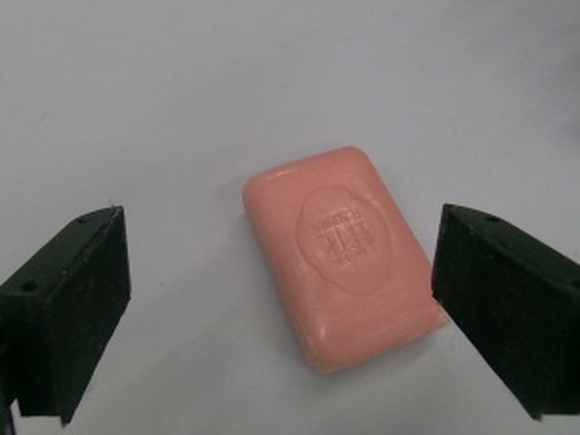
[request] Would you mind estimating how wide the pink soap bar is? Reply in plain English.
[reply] To fit around the pink soap bar, the fingers should spread 2.1 inches.
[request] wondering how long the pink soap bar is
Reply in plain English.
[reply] Based on the photo, the length of the pink soap bar is estimated at 2.9 inches.
